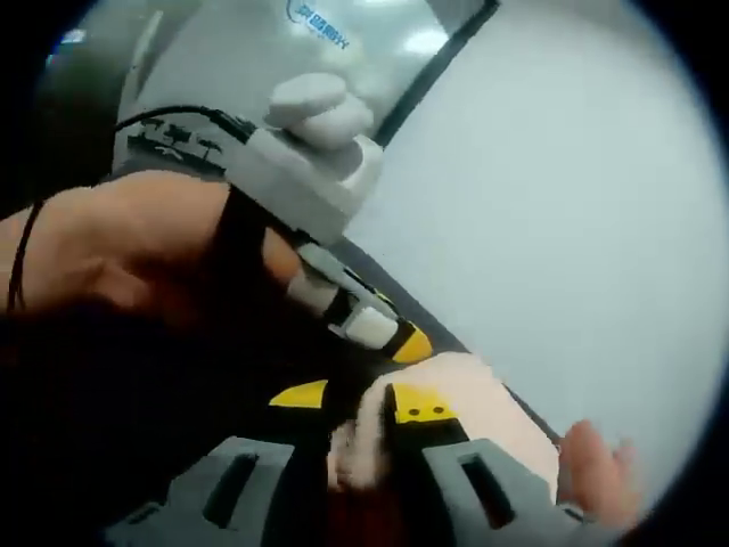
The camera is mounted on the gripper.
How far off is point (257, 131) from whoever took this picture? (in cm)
8.5

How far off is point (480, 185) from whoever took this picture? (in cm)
56.4

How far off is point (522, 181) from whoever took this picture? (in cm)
49.1

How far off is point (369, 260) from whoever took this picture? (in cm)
70.3

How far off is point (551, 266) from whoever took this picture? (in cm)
42.7

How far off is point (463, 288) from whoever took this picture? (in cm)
55.7

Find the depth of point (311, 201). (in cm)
9.9

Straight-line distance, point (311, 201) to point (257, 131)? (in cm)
4.2

